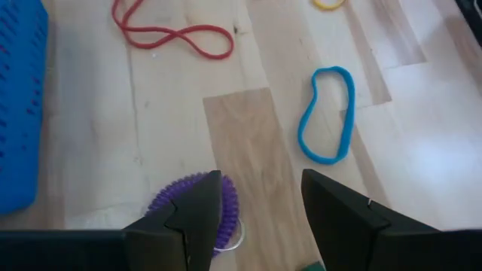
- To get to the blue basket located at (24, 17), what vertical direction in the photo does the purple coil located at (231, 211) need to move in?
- up
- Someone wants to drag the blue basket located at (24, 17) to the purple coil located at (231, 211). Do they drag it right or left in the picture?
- right
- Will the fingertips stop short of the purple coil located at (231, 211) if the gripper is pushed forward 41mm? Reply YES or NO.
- NO
